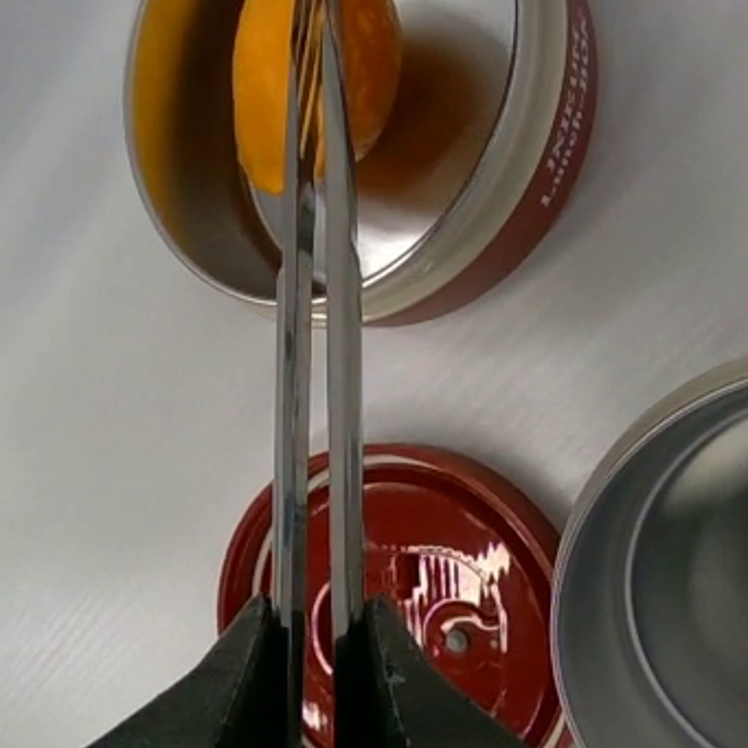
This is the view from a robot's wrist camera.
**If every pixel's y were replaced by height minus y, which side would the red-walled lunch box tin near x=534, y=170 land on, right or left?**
right

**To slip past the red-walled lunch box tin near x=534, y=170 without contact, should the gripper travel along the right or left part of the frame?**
left

